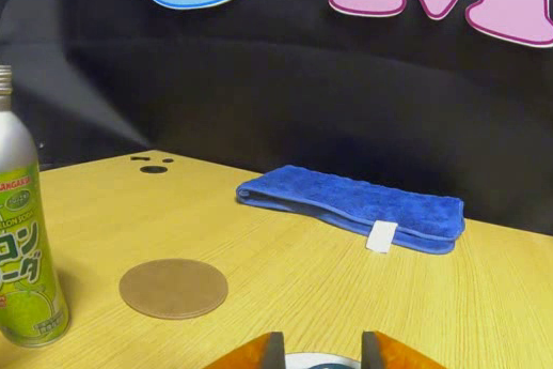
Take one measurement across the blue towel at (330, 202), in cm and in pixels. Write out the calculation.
Physical size ≈ 36.4 cm
Endpoints: (240, 185), (463, 229)
Apparent size = √((463 − 240)² + (229 − 185)²) = 227 px
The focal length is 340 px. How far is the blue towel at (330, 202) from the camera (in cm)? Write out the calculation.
Depth = focal length × physical size ÷ apparent size = 340 × 36.4 ÷ 227 = 54.5 cm
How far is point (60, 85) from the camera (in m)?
0.697
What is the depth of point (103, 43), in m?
0.663
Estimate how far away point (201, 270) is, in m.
0.316
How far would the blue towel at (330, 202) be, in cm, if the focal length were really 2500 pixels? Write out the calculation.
Depth = focal length × physical size ÷ apparent size = 2500 × 36.4 ÷ 227 = 400.9 cm
